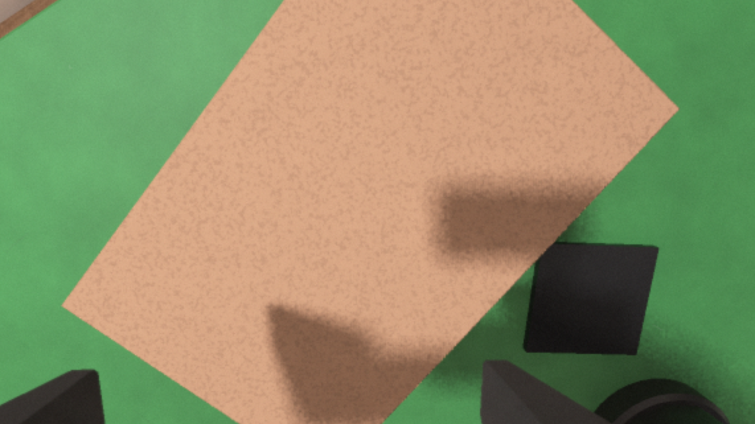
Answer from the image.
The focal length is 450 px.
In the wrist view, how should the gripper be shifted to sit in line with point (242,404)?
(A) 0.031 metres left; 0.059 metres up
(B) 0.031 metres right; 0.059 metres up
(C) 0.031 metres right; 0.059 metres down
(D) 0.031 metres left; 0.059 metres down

D

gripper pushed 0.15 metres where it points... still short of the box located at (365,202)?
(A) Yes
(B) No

B

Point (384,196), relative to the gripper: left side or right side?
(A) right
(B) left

A

